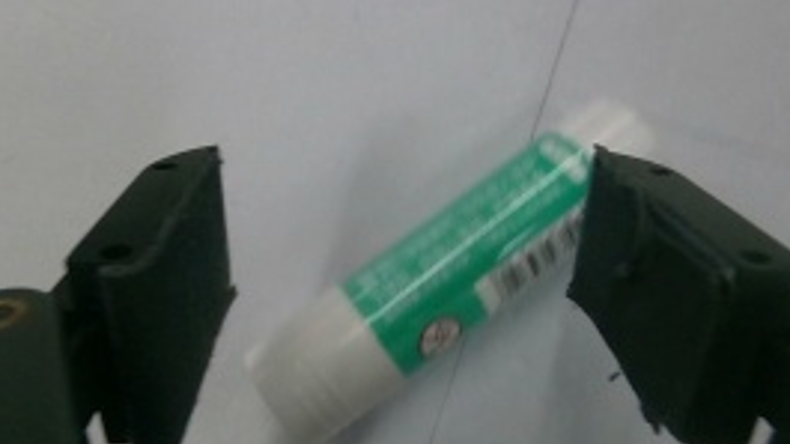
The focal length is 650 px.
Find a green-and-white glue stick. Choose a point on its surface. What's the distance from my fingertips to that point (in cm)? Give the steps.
Where the fingertips would meet: at (389, 231), depth ≈ 10.8 cm
Green-and-white glue stick: at (427, 290), depth ≈ 13.0 cm
Ahead = object depth - fingertip depth = 13.0 - 10.8 = 2.2 cm
Right of the fingertips ≈ 0.9 cm
Down from the fingertips ≈ 1.1 cm
Distance = sqrt(ahead^2 + right^2 + down^2) = sqrt(2.2^2 + 0.9^2 + 1.1^2) = 2.6 cm
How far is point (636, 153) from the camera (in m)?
0.14
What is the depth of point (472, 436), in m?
0.15
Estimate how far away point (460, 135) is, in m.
0.16
